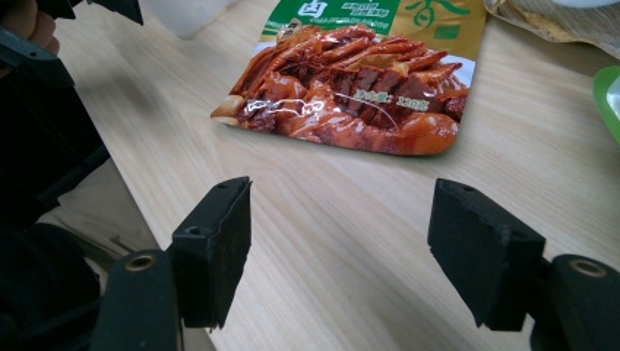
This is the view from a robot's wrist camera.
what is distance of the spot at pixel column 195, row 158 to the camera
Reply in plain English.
That's 9 inches.
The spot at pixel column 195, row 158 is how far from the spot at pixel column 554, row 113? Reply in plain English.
About 8 inches.
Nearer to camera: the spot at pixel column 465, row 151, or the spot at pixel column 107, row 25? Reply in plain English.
The spot at pixel column 465, row 151.
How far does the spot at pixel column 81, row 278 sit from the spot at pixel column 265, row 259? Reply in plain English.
It comes to 9 inches.
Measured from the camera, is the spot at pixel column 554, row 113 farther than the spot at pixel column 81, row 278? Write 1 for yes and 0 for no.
0
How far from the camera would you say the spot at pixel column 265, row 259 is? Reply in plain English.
Maybe 7 inches.
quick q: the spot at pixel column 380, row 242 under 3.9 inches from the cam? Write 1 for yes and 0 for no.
0
